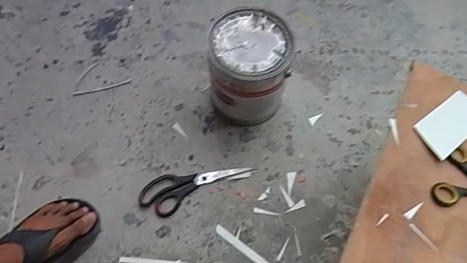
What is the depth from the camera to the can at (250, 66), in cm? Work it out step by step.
Opposite edges: (250, 7), (250, 125)
True size parallel to the image plane ≈ 24.6 cm
Apparent size = 125 − 7 = 118 px
Focal length ≈ 340 px
Depth = focal length × true size / apparent size = 340 × 24.6 / 118 = 70.9 cm
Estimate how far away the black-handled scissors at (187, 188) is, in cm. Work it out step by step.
Opposite edges: (159, 216), (254, 168)
True size parallel to the image plane ≈ 21.9 cm
Apparent size = √((254 − 159)² + (216 − 168)²) = 106 px
Depth = focal length × true size / apparent size = 340 × 21.9 / 106 = 70.2 cm
